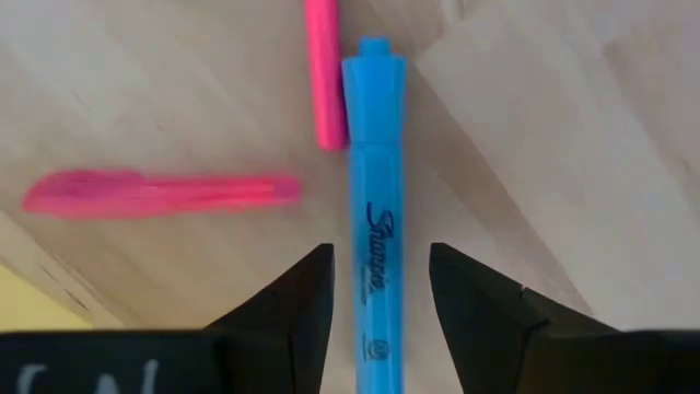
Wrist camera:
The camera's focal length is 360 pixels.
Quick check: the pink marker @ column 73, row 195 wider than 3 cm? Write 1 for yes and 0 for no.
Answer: 0
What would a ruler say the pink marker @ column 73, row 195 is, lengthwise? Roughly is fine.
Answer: 9 cm
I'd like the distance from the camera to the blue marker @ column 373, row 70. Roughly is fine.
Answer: 10 cm
